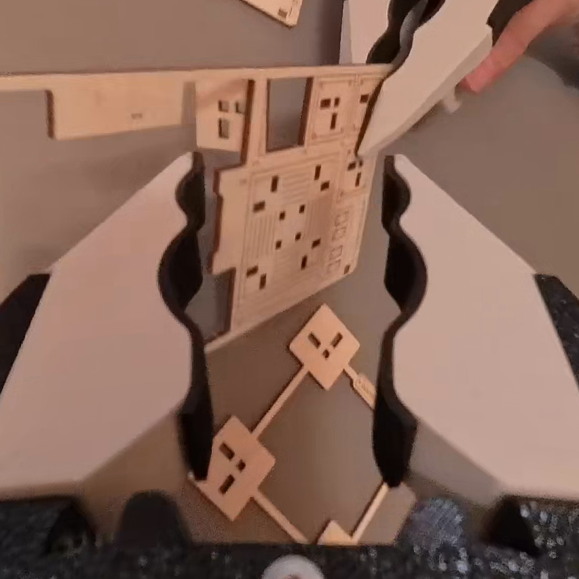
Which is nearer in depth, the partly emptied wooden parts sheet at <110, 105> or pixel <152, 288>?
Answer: pixel <152, 288>
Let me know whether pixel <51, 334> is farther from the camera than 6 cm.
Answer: Yes
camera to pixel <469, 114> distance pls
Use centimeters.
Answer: 29.5
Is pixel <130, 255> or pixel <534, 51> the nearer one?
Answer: pixel <130, 255>
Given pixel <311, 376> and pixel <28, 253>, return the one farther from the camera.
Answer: pixel <311, 376>
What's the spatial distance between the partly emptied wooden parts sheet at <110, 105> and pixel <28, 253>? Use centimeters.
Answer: 7.9
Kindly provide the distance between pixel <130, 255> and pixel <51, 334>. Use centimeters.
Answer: 2.0
